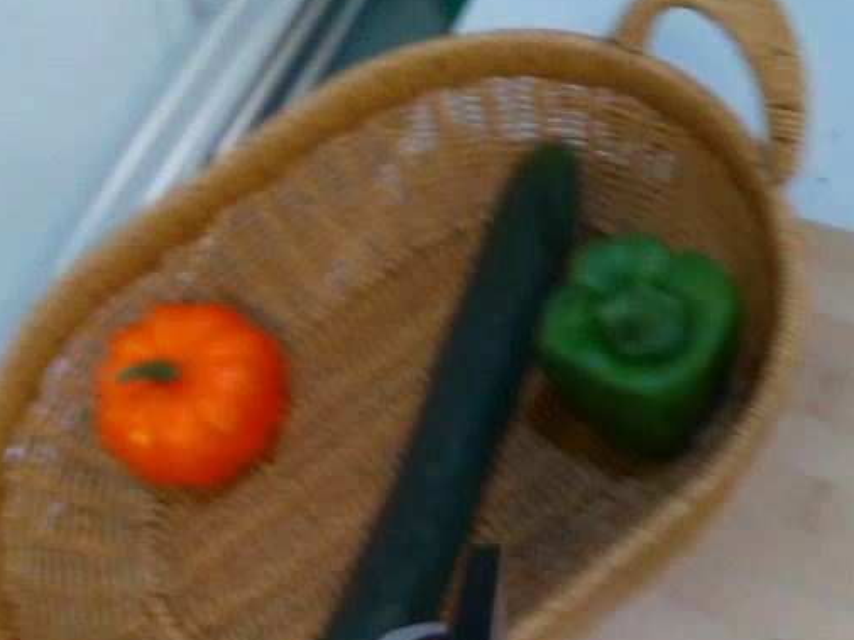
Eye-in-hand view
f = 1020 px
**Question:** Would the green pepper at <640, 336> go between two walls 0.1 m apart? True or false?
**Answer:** True

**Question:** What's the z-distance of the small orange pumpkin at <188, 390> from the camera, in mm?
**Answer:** 427 mm

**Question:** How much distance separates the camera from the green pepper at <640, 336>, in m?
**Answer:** 0.370 m

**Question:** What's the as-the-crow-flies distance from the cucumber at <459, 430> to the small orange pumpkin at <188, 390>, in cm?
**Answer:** 11.9 cm

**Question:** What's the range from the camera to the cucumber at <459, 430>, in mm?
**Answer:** 399 mm

